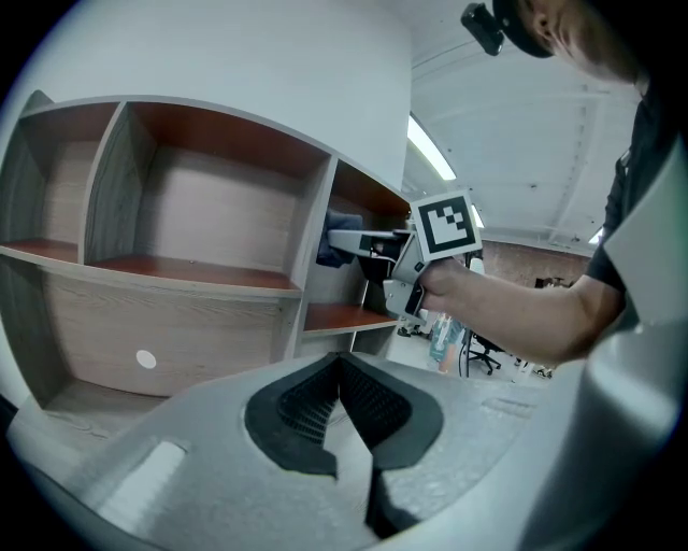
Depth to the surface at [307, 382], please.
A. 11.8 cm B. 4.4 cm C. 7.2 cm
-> C. 7.2 cm
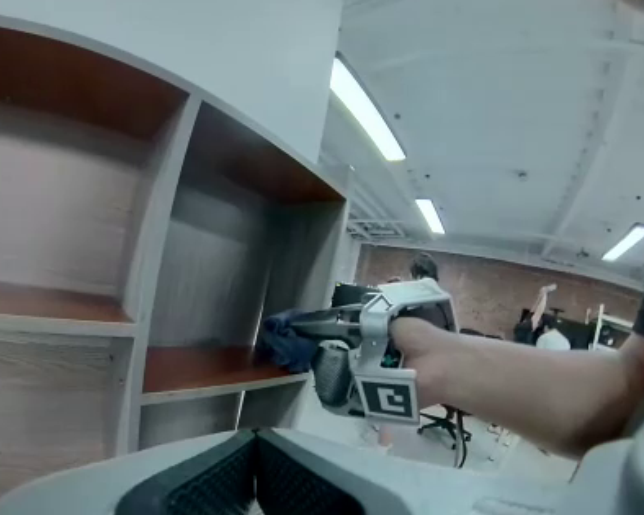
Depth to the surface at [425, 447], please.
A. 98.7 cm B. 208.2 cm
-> B. 208.2 cm
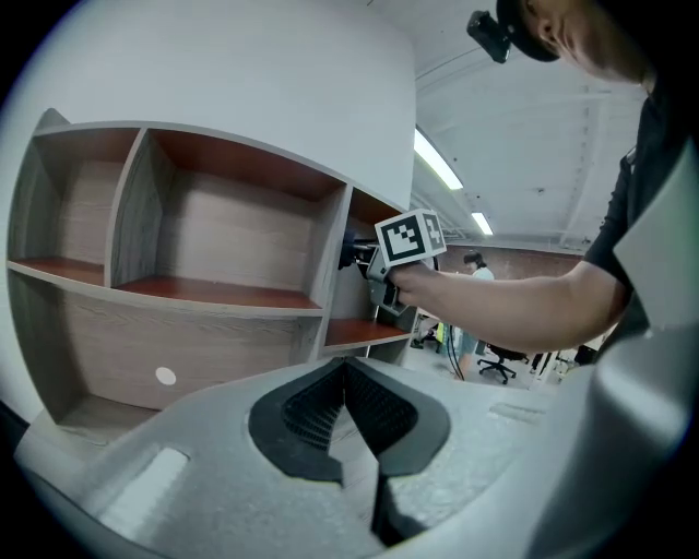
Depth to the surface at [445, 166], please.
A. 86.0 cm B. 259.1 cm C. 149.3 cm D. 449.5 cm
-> C. 149.3 cm
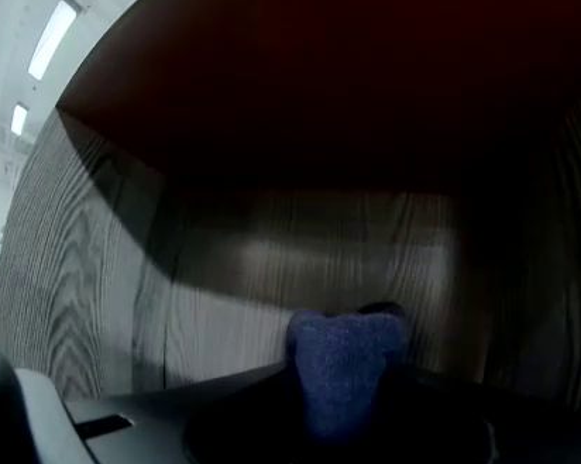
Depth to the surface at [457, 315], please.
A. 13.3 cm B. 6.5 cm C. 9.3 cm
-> C. 9.3 cm
